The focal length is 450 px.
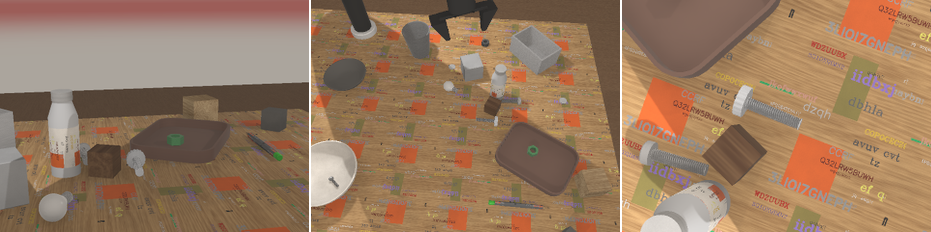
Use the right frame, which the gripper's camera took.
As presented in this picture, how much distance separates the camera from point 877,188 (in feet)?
1.378

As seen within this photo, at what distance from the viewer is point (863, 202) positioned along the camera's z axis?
1.384 feet

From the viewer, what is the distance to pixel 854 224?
423mm

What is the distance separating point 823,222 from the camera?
0.426 meters

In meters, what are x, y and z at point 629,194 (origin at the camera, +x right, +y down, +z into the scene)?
(-0.142, 0.077, 0.449)

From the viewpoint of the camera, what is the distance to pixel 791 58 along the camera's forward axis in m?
0.429

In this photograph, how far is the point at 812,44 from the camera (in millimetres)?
427

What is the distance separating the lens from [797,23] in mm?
428

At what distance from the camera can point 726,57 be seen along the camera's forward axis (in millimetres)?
437

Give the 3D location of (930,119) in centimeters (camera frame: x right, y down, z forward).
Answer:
(14.3, 0.3, 41.4)

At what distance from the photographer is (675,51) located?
0.439 m
